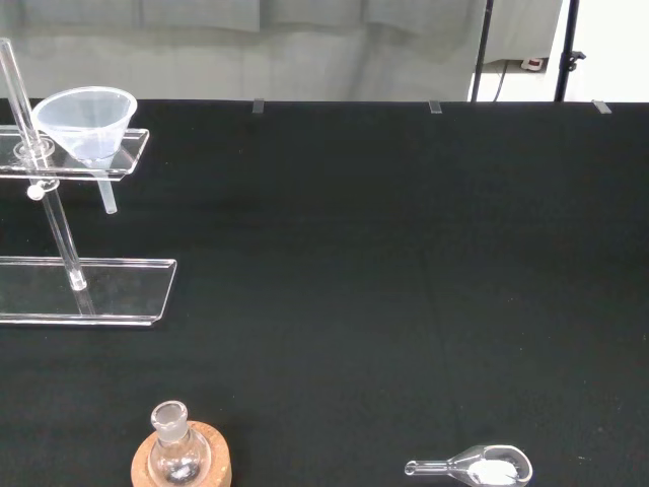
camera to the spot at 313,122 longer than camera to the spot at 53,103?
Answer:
Yes.
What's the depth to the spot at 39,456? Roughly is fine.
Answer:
About 55 cm.
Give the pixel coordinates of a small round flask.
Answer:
175,462
